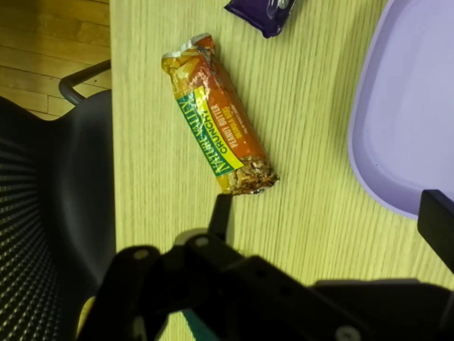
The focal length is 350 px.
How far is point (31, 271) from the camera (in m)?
0.545
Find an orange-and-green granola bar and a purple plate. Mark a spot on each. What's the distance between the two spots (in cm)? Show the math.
Orange-and-green granola bar: at (225, 123), depth: about 25.4 cm
Purple plate: at (439, 94), depth: about 25.3 cm
Offset in the image plane: about 15.8 cm
Depth offset = 25.4 - 25.3 = 0.1 cm
Straight-line distance = sqrt(offset in the image plane^2 + depth offset^2) = sqrt(15.8^2 + 0.1^2) = 15.8 cm
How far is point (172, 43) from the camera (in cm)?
26.8
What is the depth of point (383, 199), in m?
0.253
